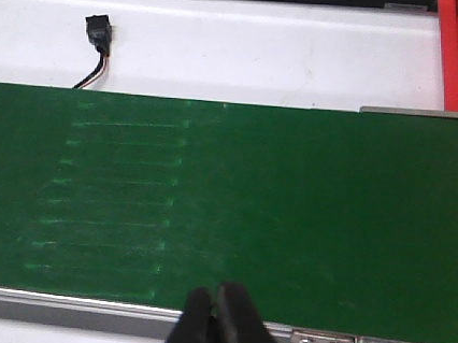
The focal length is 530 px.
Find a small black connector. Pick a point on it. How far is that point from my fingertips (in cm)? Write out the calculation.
Where the fingertips would meet: at (227, 328), depth ≈ 11.7 cm
Small black connector: at (99, 29), depth ≈ 47.8 cm
Ahead = object depth − fingertip depth = 47.8 − 11.7 = 36.1 cm
Right of the fingertips ≈ -10.6 cm
Down from the fingertips ≈ -17.0 cm
Total distance = √(ahead² + right² + down²) = √(36.1² + (-10.6)² + (-17.0)²) = 41.3 cm
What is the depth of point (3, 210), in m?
0.33
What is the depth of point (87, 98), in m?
0.37
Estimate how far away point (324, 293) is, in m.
0.29
